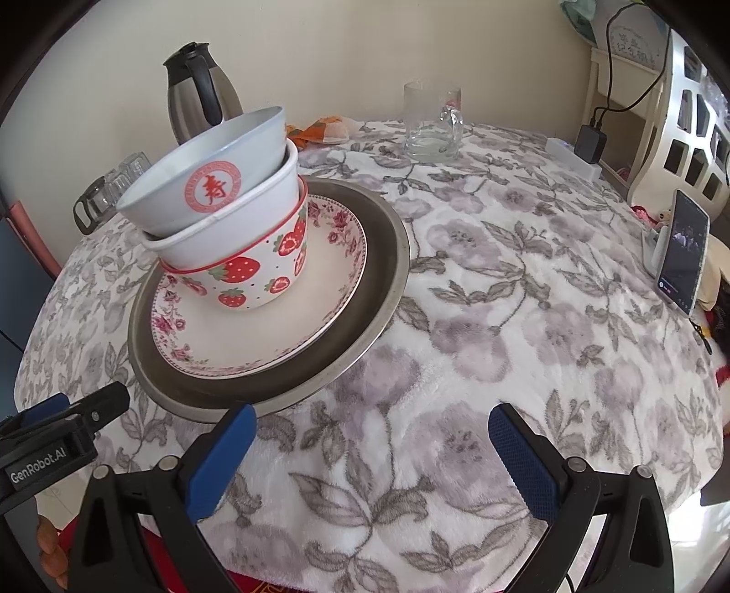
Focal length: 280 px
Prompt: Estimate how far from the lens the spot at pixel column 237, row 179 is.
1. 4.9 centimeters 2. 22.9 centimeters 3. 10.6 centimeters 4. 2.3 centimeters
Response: 3

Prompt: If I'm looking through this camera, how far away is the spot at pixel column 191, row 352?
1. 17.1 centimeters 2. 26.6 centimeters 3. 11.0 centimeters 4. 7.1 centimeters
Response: 1

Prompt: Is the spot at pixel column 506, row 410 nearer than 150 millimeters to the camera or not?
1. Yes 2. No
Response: 1

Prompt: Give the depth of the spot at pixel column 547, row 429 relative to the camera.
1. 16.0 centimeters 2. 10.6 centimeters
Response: 1

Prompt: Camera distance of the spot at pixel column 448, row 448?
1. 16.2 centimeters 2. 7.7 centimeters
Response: 1

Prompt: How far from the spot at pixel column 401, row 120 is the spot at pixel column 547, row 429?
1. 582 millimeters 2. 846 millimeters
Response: 1

